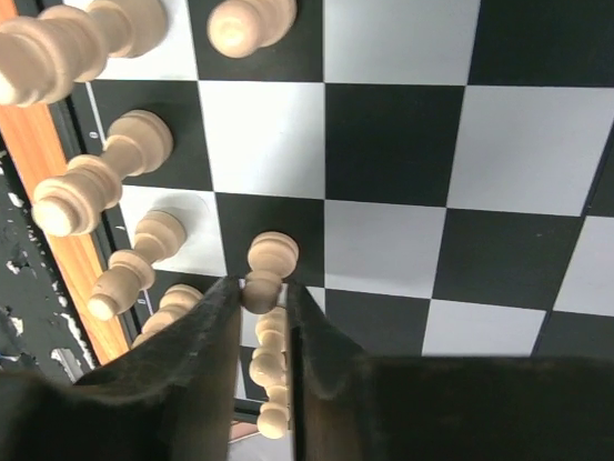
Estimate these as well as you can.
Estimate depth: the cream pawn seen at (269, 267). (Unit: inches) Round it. 6 in
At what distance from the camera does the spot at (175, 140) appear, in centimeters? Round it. 14 cm
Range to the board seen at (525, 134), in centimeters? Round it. 12 cm
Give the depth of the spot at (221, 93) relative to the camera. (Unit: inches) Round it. 5 in
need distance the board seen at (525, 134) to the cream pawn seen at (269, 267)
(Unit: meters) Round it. 0.08 m
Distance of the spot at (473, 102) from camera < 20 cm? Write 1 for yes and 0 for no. 1
